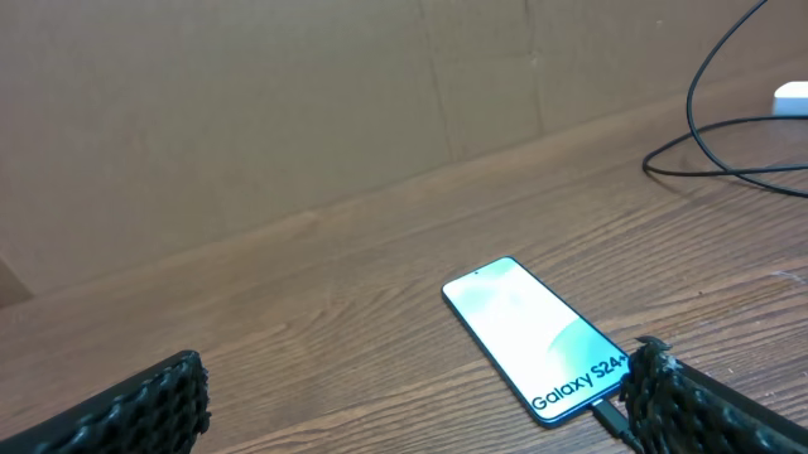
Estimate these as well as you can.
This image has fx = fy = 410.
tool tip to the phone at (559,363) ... 8.6in
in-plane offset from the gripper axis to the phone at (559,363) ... 4.1in right, 5.2in down
